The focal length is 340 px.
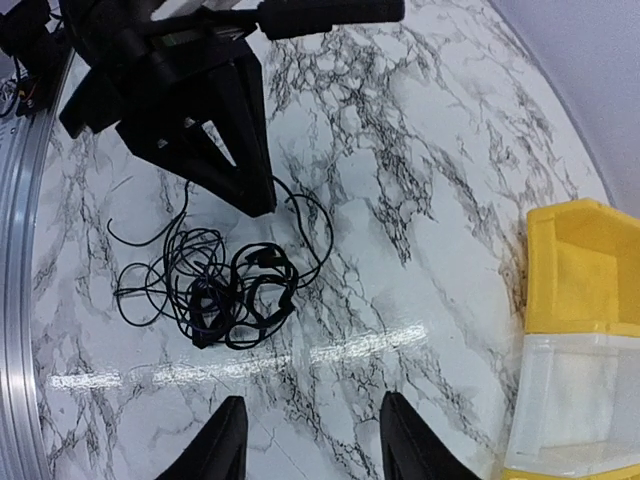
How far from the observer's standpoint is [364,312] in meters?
0.288

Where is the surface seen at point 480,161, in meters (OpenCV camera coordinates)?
(0.186, -0.084, 0.343)

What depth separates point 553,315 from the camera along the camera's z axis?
0.243m

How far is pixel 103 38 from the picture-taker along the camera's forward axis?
0.360 ft

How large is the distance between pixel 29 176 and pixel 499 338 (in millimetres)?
555

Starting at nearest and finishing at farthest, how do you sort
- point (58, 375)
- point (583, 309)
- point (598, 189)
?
point (58, 375) < point (583, 309) < point (598, 189)

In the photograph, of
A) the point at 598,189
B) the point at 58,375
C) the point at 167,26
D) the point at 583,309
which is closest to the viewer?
the point at 167,26

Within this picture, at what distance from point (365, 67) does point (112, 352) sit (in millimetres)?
413

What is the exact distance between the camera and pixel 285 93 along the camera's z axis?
0.363 metres

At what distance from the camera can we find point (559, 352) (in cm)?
22.8

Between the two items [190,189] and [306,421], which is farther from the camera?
[190,189]

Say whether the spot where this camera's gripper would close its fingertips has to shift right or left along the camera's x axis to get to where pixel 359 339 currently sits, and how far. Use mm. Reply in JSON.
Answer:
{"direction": "right", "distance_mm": 39}

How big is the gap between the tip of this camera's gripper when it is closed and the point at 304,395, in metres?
0.187

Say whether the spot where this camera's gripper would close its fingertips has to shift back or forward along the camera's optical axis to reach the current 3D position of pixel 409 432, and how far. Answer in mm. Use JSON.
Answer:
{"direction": "back", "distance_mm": 23}

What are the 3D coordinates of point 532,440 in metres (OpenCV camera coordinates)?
(0.183, 0.168, 0.211)

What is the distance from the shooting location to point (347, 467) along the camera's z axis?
243 millimetres

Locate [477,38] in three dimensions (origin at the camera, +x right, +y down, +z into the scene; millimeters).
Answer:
(250, -300, 420)

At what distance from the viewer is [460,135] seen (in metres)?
0.353

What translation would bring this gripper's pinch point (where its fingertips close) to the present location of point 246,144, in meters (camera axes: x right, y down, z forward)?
(-0.030, -0.093, 0.054)

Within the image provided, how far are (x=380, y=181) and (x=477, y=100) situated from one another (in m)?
0.187

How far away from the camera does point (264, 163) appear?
0.541 feet

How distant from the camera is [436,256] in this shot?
306 millimetres

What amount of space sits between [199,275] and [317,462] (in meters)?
0.191

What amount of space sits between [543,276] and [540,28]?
43.4cm

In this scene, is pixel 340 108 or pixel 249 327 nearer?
pixel 249 327

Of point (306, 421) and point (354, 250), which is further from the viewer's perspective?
point (354, 250)

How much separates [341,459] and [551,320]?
21.3 cm
